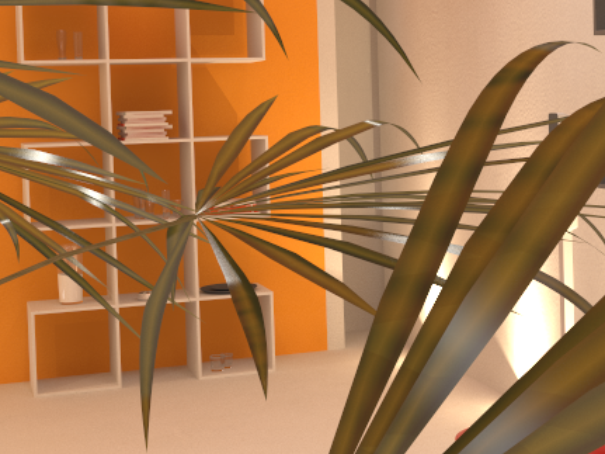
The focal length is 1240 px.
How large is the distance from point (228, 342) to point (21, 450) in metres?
1.75

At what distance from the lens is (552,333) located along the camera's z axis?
523 centimetres

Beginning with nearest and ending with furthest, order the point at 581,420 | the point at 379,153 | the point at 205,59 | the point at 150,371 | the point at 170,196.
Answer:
the point at 581,420 < the point at 150,371 < the point at 205,59 < the point at 170,196 < the point at 379,153

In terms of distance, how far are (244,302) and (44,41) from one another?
544cm

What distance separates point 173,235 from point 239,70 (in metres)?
5.01

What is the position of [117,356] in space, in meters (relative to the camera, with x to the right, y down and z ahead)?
(-0.90, 0.63, 6.34)

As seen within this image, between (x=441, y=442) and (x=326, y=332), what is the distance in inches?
79.8

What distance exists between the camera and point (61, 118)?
3.96 ft

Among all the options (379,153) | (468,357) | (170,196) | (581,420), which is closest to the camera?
(581,420)

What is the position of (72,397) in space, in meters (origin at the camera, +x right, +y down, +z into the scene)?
(-1.09, 0.81, 6.22)

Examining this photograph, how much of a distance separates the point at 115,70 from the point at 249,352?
167 cm

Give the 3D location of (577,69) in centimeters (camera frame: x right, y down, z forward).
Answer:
(109, -62, 484)

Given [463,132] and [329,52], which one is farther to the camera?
[329,52]

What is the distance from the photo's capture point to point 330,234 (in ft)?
22.9

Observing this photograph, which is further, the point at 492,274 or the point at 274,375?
the point at 274,375

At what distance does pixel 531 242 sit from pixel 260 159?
912 millimetres

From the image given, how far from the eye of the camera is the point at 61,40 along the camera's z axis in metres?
6.29

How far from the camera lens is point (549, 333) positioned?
525 cm

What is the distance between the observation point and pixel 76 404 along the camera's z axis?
6.07 m

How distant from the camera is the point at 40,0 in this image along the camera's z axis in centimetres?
111

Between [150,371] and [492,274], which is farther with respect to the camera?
[150,371]

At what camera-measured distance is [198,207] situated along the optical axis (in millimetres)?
1485

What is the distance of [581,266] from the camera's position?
492cm
